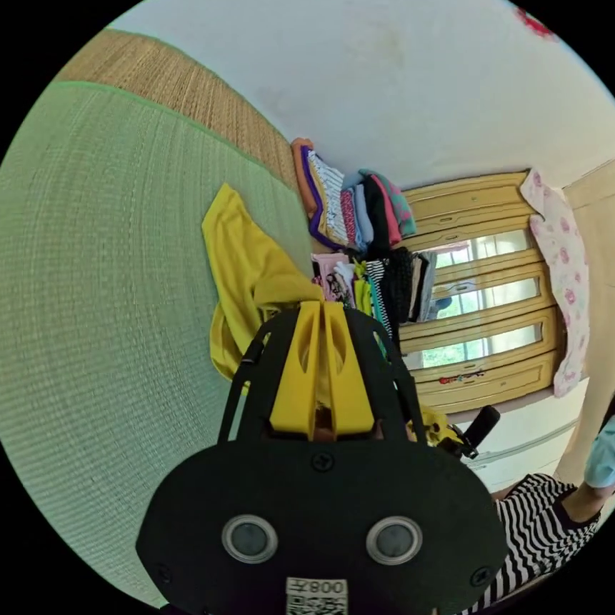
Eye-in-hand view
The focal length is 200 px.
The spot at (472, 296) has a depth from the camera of 1566 millimetres.
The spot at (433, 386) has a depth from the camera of 1811 millimetres.
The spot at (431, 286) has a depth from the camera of 1338 millimetres.
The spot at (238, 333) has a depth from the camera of 403 millimetres.
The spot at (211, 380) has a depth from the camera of 351 millimetres.
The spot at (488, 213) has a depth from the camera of 1326 millimetres.
